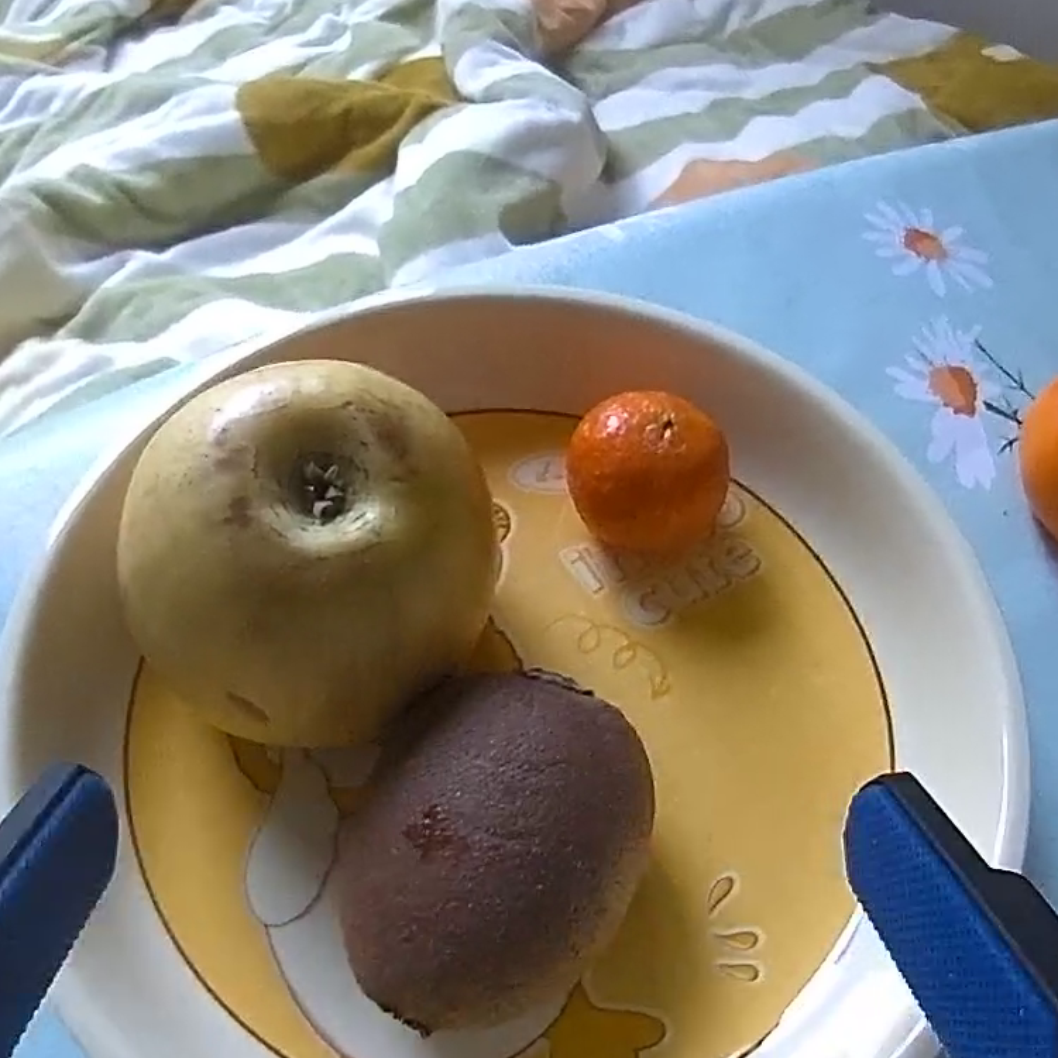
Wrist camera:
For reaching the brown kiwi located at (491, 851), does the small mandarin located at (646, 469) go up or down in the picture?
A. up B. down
B. down

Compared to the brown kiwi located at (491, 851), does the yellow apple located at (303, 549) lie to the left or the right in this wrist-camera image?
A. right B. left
B. left

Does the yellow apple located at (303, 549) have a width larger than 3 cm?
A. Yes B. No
A. Yes

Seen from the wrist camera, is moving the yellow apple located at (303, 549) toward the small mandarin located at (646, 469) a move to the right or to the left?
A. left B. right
B. right

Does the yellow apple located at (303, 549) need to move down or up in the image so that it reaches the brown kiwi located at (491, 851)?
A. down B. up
A. down

